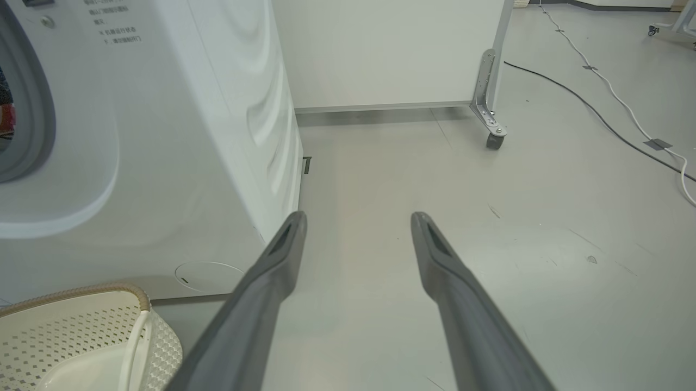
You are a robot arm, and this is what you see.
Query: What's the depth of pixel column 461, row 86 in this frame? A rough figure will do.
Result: 77 cm
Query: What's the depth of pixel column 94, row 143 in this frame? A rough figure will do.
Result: 25 cm
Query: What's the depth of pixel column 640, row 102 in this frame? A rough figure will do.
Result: 90 cm
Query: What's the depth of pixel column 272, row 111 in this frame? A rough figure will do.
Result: 44 cm
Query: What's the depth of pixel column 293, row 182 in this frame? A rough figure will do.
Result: 57 cm
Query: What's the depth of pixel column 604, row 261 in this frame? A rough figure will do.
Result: 48 cm
